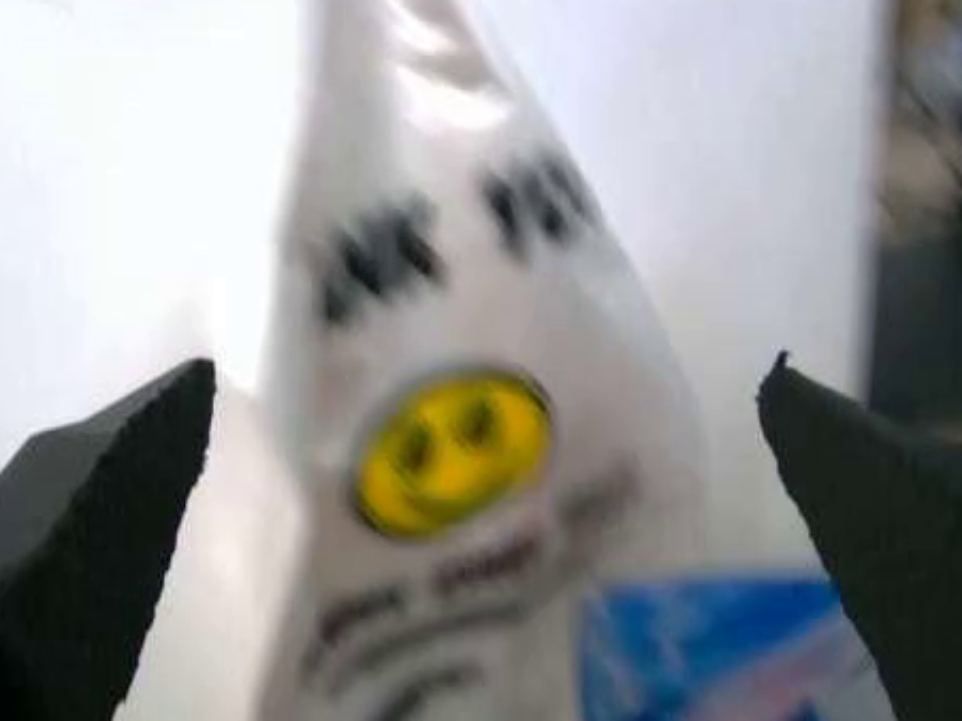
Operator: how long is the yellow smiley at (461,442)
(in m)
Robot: I'd guess 0.106 m.
